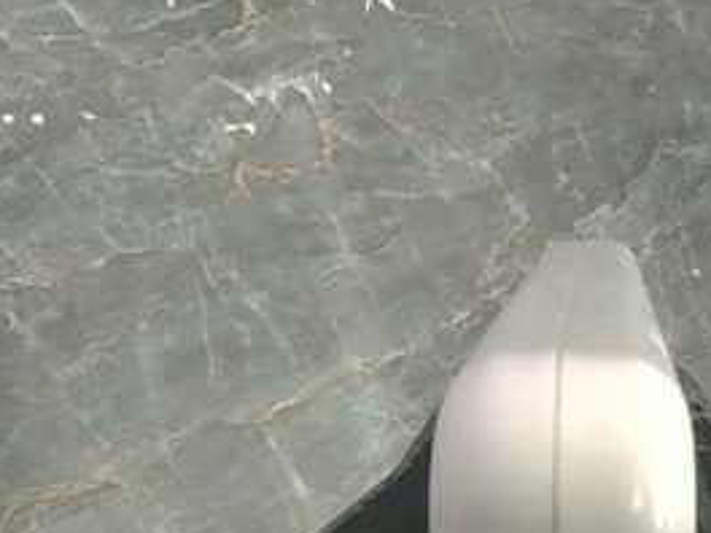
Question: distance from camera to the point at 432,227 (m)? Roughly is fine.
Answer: 0.39 meters or so.

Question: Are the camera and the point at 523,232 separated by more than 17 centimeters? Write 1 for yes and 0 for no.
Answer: 1

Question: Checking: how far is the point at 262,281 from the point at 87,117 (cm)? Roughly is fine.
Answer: I get 7 centimeters.

